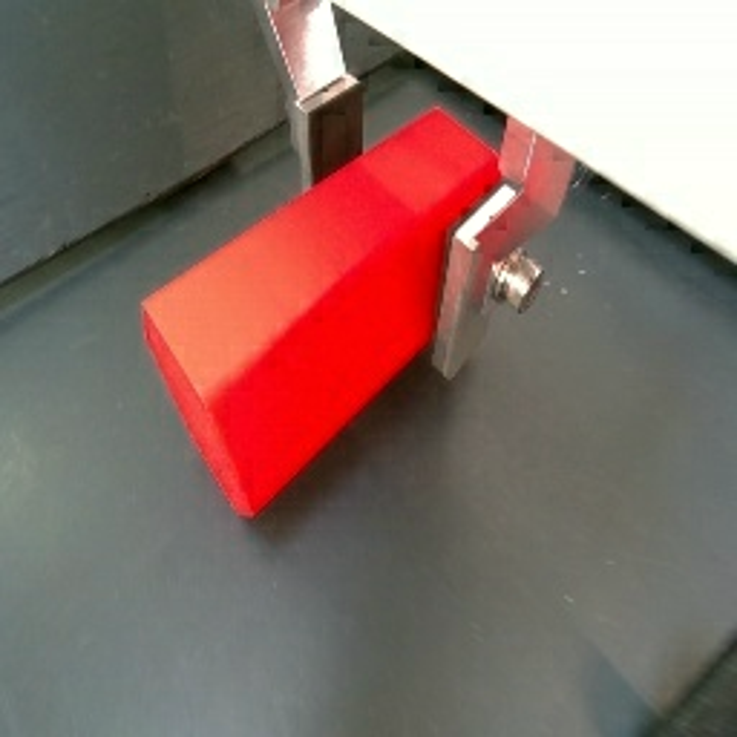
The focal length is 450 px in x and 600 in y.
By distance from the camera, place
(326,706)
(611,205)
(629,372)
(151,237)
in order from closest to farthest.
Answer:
(326,706)
(629,372)
(151,237)
(611,205)

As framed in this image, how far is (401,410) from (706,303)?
132 millimetres

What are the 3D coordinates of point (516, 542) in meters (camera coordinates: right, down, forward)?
(0.045, 0.037, 0.130)

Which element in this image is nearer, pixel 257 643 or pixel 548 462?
pixel 257 643

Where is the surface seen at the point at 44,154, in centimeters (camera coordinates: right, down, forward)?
(-11.3, -5.9, 16.1)

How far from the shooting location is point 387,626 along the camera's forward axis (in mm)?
118

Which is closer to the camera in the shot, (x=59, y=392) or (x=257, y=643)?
(x=257, y=643)

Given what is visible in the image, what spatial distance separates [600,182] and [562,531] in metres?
0.139

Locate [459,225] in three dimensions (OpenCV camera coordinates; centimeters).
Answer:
(2.7, -3.0, 12.2)

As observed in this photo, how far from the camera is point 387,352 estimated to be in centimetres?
13.2

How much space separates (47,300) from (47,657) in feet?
0.322

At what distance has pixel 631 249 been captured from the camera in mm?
192

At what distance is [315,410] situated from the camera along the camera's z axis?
0.119m

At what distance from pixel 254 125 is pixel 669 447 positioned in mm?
188

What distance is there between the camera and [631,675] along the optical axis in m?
0.115

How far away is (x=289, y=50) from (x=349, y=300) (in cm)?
6.2

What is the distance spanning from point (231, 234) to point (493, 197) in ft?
0.370

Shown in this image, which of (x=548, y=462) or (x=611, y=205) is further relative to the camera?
(x=611, y=205)

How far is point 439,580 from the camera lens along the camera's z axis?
12.4 cm

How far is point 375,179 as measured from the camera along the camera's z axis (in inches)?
5.13

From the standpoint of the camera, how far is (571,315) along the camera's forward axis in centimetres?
17.2

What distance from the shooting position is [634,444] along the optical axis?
147 millimetres

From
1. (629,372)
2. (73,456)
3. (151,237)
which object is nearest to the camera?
(73,456)
